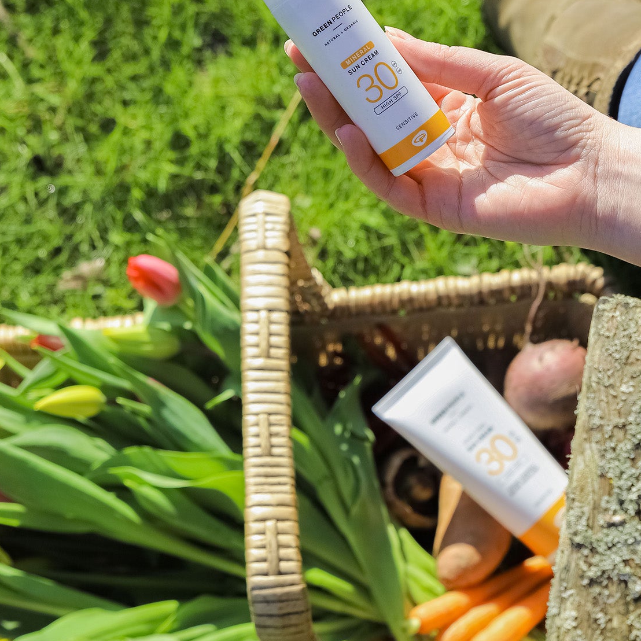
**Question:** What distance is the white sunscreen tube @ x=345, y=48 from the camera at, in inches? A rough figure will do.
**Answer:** ~22 in

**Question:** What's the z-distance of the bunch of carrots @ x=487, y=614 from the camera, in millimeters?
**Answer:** ~756 mm

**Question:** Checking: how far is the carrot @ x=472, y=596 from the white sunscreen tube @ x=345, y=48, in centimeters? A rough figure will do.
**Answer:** ~38 cm

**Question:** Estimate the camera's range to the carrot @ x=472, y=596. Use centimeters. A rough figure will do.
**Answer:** ~77 cm

